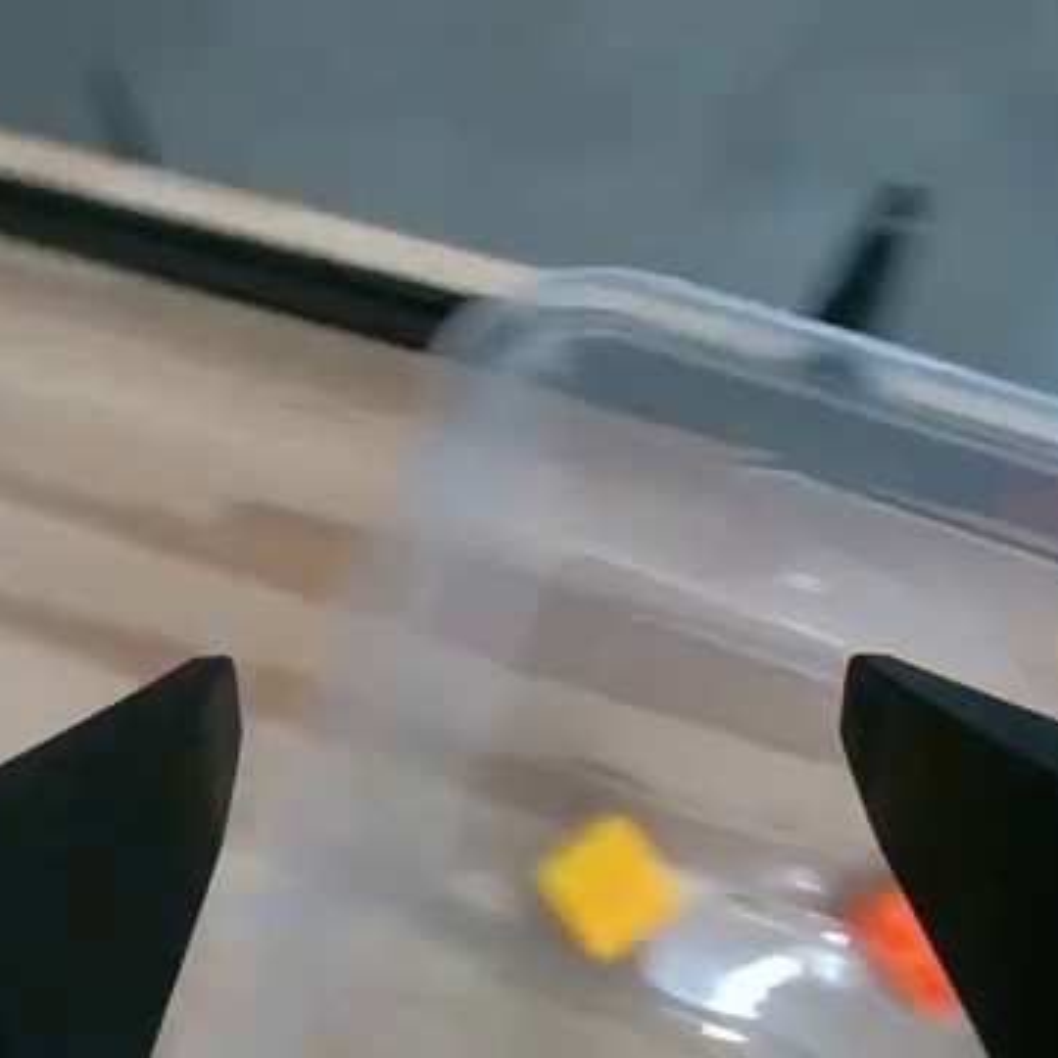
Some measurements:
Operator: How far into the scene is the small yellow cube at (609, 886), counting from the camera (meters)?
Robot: about 0.27 m
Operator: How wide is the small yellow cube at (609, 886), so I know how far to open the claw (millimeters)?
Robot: about 34 mm
